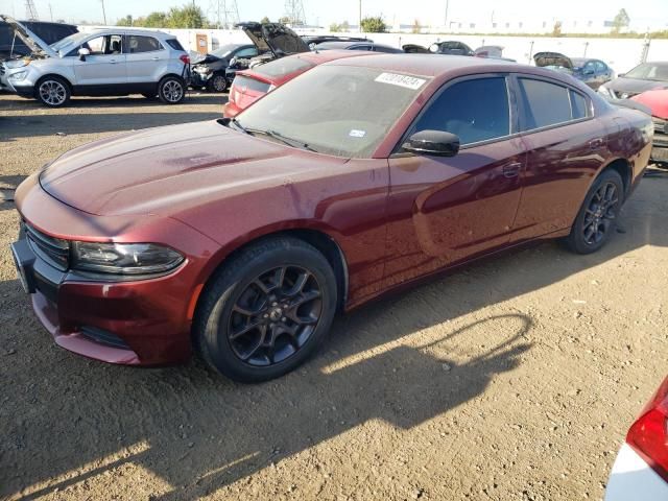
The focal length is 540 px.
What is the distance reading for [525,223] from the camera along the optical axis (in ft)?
12.7

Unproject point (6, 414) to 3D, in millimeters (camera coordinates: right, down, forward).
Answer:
(-1513, 760, 2488)

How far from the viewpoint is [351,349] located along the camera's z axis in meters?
3.13

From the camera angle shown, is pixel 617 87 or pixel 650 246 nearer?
pixel 650 246

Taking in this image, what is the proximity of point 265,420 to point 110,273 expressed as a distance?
0.98 m

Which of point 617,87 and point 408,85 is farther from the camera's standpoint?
point 617,87

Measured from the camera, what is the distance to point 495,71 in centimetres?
368

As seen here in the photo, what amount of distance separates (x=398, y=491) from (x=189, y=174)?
5.80 feet

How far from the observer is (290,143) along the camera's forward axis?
3.22 m

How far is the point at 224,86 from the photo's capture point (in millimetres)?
15906

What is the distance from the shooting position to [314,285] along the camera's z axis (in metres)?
2.84

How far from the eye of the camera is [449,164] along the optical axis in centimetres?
321

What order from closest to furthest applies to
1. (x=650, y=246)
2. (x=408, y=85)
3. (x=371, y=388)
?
1. (x=371, y=388)
2. (x=408, y=85)
3. (x=650, y=246)

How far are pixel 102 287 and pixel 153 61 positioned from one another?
11633mm

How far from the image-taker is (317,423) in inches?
101

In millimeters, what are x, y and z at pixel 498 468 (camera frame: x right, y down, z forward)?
(719, 952, 2354)

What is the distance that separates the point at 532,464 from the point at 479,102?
88.6 inches

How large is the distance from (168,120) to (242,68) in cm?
591

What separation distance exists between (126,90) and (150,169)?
10794 mm

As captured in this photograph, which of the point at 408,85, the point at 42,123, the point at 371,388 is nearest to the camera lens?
the point at 371,388

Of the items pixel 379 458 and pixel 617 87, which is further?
pixel 617 87

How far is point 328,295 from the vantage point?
288 centimetres

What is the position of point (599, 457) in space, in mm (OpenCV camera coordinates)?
(1205, 940, 2441)
